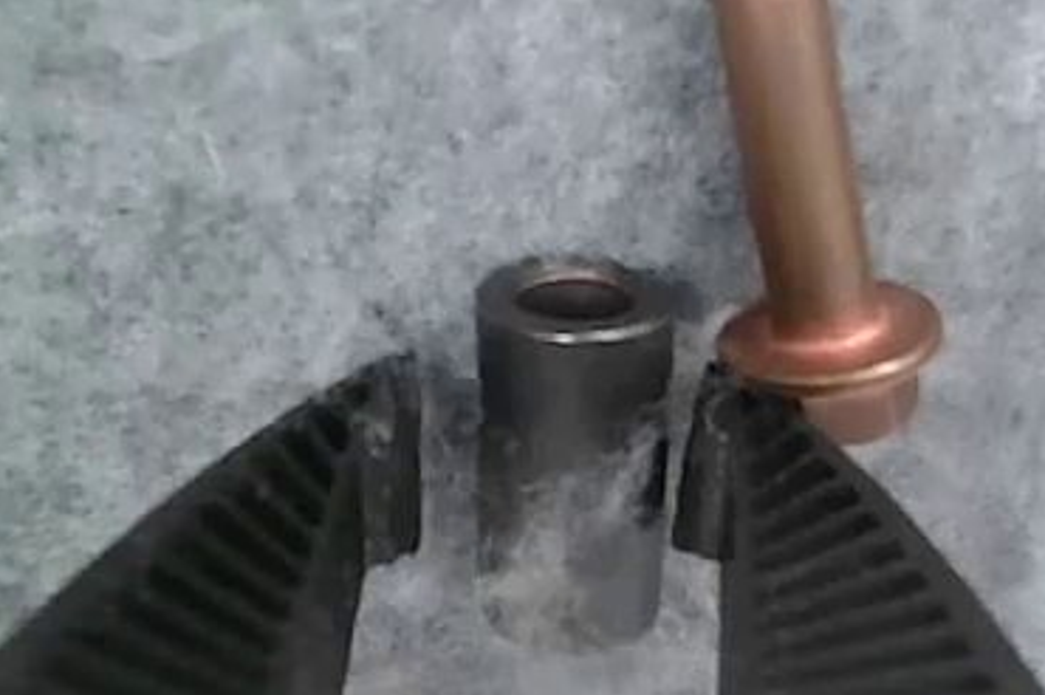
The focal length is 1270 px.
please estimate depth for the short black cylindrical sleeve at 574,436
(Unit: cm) I'd say 11.2 cm.
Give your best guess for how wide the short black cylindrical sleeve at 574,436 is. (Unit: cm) Roughly 1.7 cm.
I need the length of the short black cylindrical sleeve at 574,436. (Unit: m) About 0.037 m.
